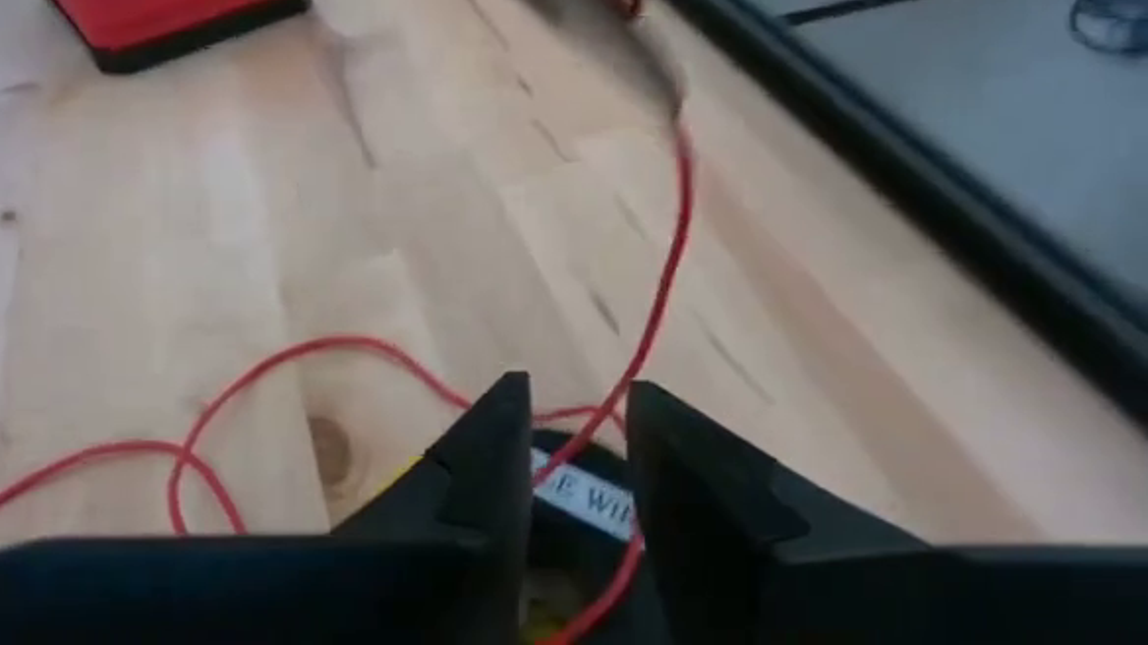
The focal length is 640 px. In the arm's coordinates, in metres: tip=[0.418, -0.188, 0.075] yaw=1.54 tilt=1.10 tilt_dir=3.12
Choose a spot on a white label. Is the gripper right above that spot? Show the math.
White label: pixel (590, 498)
Where the gripper would land: (573, 501)
Offset right in the image ≈ 0.003 m
Offset up in the image ≈ 0.001 m
Image right, in the arm's axes = (cos(yaw), sin(yaw)) = (cos(1.54), sin(1.54)) = (0.031, 1.000)
Image up, in the arm's axes = (-sin(yaw), cos(yaw)) = (-1.000, 0.031)
Move = offset right * image right + offset up * image up = 0.003 * (0.031, 1.000) + 0.001 * (-1.000, 0.031) = (-0.001, 0.003) m
Goal = tip + move = (0.418, -0.188) + (-0.001, 0.003) = (0.417, -0.185) m
Length of the move = sqrt((-0.001)^2 + 0.003^2) = 0.003 m
Lined up (within 0.02 m)? 0.003 < 0.02, so yes
